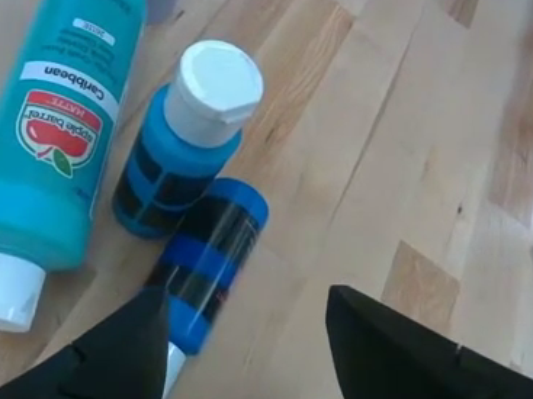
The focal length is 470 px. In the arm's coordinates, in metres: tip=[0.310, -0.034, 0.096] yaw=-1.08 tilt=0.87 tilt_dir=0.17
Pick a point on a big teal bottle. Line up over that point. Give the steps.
Big teal bottle: at (19, 221)
Spot straight below the gripper: (151, 368)
Error right in the image ≈ -0.058 m
Error up in the image ≈ 0.037 m
Image right, in the arm's axes = (cos(yaw), sin(yaw)) = (cos(-1.08), sin(-1.08)) = (0.471, -0.882)
Image up, in the arm's axes = (-sin(yaw), cos(yaw)) = (0.882, 0.471)
Move = error right × image right + error up × image up = -0.058 × (0.471, -0.882) + 0.037 × (0.882, 0.471) = (0.005, 0.069) m
New position = tip + move = (0.310, -0.034) + (0.005, 0.069) = (0.315, 0.035) m
Distance to move = √(0.005² + 0.069²) = 0.069 m
Lined up before the move (within 0.02 m)? 0.069 ≥ 0.02, so no
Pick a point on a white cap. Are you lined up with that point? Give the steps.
White cap: at (0, 285)
Spot straight below the gripper: (151, 368)
Error right in the image ≈ -0.062 m
Error up in the image ≈ 0.018 m
Image right, in the arm's axes = (cos(yaw), sin(yaw)) = (cos(-1.08), sin(-1.08)) = (0.471, -0.882)
Image up, in the arm's axes = (-sin(yaw), cos(yaw)) = (0.882, 0.471)
Move = error right × image right + error up × image up = -0.062 × (0.471, -0.882) + 0.018 × (0.882, 0.471) = (-0.013, 0.063) m
New position = tip + move = (0.310, -0.034) + (-0.013, 0.063) = (0.297, 0.029) m
Distance to move = √((-0.013)² + 0.063²) = 0.064 m
Lined up (within 0.02 m)? 0.064 ≥ 0.02, so no
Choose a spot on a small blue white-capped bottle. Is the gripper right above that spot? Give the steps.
Small blue white-capped bottle: at (204, 106)
Spot straight below the gripper: (151, 368)
Error right in the image ≈ -0.012 m (measured parallel to the ground, though from here the point appears right of the landing spot)
Error up in the image ≈ 0.058 m
Image right, in the arm's axes = (cos(yaw), sin(yaw)) = (cos(-1.08), sin(-1.08)) = (0.471, -0.882)
Image up, in the arm's axes = (-sin(yaw), cos(yaw)) = (0.882, 0.471)
Move = error right × image right + error up × image up = -0.012 × (0.471, -0.882) + 0.058 × (0.882, 0.471) = (0.046, 0.038) m
New position = tip + move = (0.310, -0.034) + (0.046, 0.038) = (0.356, 0.004) m
Distance to move = √(0.046² + 0.038²) = 0.060 m
Lined up (within 0.02 m)? 0.060 ≥ 0.02, so no
